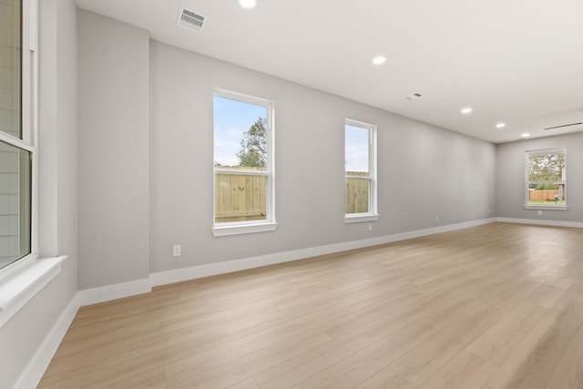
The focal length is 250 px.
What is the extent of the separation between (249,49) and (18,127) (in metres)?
2.30

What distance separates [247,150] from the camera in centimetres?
353

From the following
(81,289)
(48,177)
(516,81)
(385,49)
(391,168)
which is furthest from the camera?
(391,168)

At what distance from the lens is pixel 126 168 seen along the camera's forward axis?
2490mm

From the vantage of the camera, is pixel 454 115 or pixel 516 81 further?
pixel 454 115

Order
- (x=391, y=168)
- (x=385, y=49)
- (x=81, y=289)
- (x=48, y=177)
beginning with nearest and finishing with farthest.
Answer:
1. (x=48, y=177)
2. (x=81, y=289)
3. (x=385, y=49)
4. (x=391, y=168)

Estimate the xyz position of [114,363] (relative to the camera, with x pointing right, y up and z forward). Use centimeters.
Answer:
(-106, -101, 151)

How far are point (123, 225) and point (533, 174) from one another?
1090cm

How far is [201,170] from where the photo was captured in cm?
306

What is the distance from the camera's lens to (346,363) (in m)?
1.50

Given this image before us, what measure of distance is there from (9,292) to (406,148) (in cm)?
602

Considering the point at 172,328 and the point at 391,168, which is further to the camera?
the point at 391,168

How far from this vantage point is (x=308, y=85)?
3971mm

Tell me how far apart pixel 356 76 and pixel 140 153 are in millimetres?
3049

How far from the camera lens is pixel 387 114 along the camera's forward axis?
5.25m

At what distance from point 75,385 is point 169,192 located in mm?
1851

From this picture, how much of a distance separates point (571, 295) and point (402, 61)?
3.12 metres

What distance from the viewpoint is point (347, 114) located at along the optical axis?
4.55 m

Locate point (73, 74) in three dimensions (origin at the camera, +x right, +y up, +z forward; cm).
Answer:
(-185, 102, 215)

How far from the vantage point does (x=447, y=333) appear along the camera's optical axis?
1.80 metres

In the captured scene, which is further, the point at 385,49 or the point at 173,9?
the point at 385,49

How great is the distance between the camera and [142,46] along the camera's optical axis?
260 cm

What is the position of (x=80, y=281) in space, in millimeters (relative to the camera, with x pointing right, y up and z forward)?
(-1904, -790, 2283)
